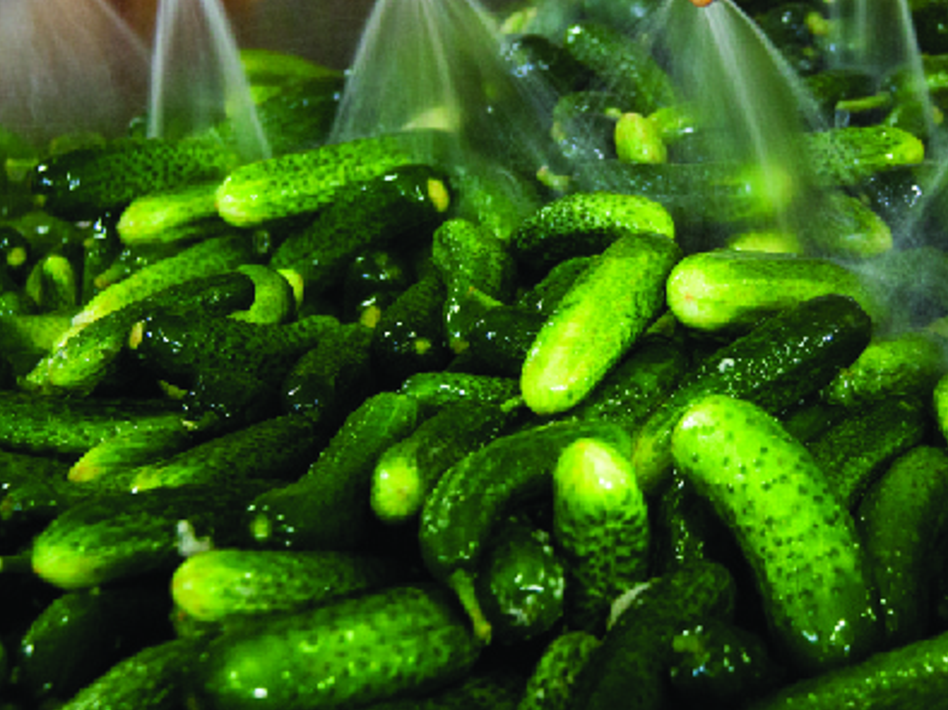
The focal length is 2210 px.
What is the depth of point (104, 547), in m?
0.773
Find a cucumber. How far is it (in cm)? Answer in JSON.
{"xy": [783, 530], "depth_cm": 76.8}
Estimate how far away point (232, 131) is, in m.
1.127
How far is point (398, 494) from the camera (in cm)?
80.5
